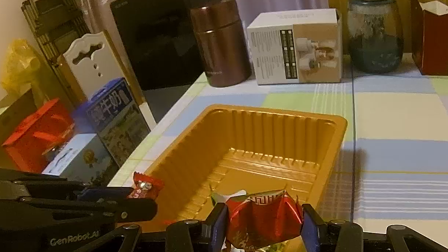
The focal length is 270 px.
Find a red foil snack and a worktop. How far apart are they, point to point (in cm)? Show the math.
Red foil snack: pixel (264, 214), depth ≈ 13.4 cm
Worktop: pixel (429, 118), depth ≈ 39.5 cm
Gap in the image plane ≈ 28.9 cm
Depth gap = 39.5 - 13.4 = 26.1 cm
Total distance = √(gap in the image plane² + depth gap²) = √(28.9² + 26.1²) = 38.9 cm
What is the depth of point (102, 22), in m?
1.69
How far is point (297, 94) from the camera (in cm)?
53.8
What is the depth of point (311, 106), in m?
0.50
